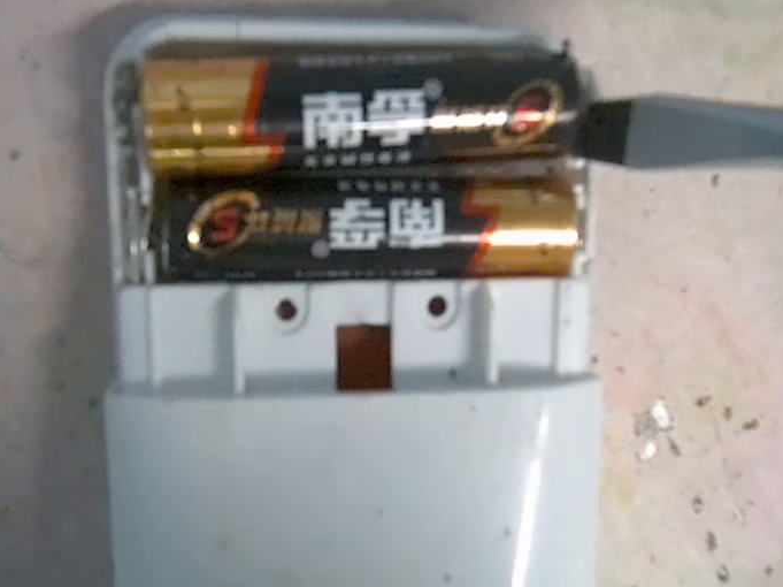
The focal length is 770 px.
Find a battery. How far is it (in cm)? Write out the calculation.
Pixel: (317, 113)
Edges: (142, 118), (586, 101)
Span in pixels = √((586 - 142)² + (118 - 101)²) = 444 px
Physical span ≈ 4.3 cm
Depth = focal length · physical span / span in pixels = 770 · 4.3 / 444 = 7.5 cm
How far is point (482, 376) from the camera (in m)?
0.082
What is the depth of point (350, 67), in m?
0.074
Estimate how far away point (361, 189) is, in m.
0.078
